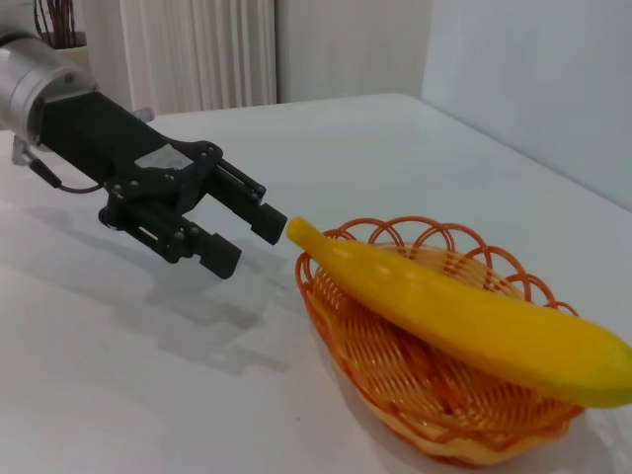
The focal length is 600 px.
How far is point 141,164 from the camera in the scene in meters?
0.33

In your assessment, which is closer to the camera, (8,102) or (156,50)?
(8,102)

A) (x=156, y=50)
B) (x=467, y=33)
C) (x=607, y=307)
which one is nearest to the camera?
(x=607, y=307)

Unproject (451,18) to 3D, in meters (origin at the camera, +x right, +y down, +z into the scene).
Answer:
(0.146, -0.249, 0.681)

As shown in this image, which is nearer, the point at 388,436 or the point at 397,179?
the point at 388,436

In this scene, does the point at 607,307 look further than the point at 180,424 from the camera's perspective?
Yes

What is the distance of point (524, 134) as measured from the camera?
1.979ft

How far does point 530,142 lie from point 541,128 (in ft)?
0.06

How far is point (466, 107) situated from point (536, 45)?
12.1 centimetres

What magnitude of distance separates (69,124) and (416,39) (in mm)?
819

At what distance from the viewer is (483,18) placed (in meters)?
0.63

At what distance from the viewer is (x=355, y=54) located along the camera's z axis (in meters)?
1.24

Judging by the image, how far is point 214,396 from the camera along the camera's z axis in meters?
0.30

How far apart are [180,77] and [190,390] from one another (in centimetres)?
143.6

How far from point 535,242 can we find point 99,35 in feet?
5.45

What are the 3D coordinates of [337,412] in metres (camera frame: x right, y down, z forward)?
(0.007, 0.084, 0.288)

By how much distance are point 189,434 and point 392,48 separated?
3.151ft

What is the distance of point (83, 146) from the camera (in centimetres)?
33.3

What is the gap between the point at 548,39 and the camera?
558mm

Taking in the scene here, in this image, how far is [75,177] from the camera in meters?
0.53

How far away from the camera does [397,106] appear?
2.384 feet

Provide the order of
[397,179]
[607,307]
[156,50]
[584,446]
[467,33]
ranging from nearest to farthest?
1. [584,446]
2. [607,307]
3. [397,179]
4. [467,33]
5. [156,50]

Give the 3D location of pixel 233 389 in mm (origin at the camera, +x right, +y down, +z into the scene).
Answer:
(-45, 76, 301)
